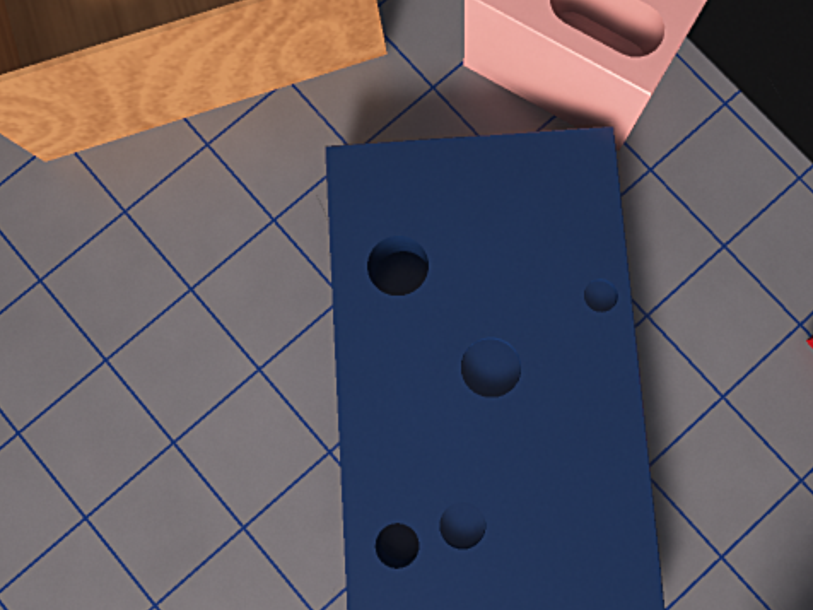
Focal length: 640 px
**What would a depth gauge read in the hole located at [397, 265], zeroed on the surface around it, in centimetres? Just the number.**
2

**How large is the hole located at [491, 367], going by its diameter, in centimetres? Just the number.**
2

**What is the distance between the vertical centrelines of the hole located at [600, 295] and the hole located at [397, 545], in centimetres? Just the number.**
12

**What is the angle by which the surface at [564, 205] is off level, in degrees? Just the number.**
0

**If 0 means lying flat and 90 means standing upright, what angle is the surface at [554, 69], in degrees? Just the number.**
90

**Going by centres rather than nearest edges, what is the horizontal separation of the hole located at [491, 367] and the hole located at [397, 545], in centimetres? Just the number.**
7

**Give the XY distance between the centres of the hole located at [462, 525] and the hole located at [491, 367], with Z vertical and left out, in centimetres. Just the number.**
6

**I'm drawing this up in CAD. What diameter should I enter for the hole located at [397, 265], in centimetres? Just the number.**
2

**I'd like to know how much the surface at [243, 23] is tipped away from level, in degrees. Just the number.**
90

